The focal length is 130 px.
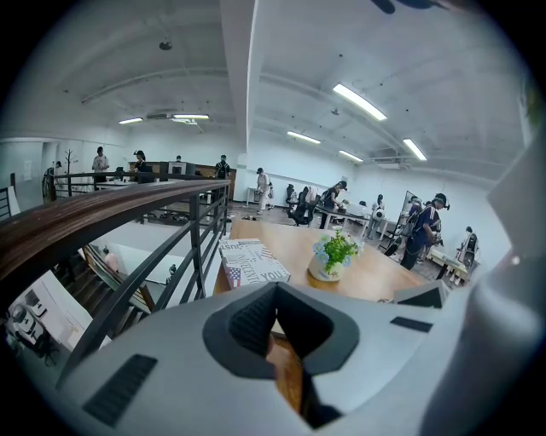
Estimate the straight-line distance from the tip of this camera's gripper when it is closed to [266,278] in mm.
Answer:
243

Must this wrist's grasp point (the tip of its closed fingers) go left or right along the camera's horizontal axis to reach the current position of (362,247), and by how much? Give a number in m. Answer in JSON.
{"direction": "right", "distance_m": 0.281}

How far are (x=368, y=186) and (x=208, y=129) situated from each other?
674.5cm

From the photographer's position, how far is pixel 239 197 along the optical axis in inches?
195.72

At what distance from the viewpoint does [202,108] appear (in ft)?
10.255

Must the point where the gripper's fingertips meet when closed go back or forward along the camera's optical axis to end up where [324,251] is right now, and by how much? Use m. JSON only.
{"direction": "forward", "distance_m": 0.252}

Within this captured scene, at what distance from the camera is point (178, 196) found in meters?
0.427

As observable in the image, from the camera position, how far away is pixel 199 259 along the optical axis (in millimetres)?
749

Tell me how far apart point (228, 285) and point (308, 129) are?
196.46 inches

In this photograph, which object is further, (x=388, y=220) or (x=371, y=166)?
(x=371, y=166)

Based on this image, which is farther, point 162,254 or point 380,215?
point 380,215

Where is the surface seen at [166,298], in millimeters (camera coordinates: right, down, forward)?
(-392, 303, 356)

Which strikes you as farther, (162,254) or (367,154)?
(367,154)

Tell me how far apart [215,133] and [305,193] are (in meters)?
4.257

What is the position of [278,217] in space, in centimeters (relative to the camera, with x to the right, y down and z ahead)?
(21.9, -1.9, 393.7)

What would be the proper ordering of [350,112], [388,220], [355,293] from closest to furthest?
[355,293], [350,112], [388,220]

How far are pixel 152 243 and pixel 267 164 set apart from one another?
4.343 m

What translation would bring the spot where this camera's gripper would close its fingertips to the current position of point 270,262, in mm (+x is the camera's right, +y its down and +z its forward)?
(-13, 90, 290)

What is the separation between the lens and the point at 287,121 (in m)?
3.596

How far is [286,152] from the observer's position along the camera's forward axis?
4.657 m

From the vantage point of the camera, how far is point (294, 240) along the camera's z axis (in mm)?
714

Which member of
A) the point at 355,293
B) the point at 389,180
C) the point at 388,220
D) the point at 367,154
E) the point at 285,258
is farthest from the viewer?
the point at 367,154

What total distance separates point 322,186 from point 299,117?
2.814 m

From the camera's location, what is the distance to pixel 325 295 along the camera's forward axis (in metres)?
0.071

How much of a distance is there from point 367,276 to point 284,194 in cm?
479.4

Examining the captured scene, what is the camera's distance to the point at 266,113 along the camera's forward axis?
3.352 m

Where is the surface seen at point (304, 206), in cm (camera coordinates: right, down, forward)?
(67.4, -23.6, 253.0)
